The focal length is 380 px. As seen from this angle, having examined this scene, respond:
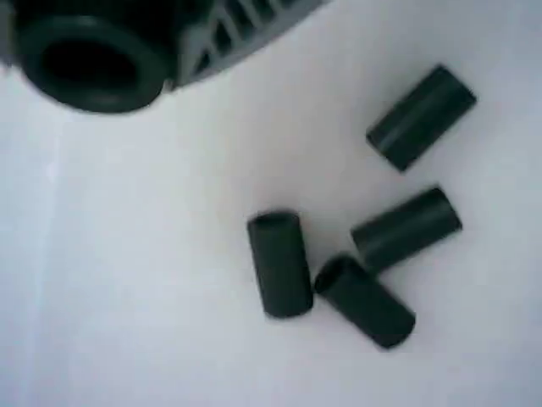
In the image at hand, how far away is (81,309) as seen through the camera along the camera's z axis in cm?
25.6

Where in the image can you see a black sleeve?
(89, 58)

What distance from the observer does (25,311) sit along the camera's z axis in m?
0.254

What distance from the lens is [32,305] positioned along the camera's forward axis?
255 millimetres
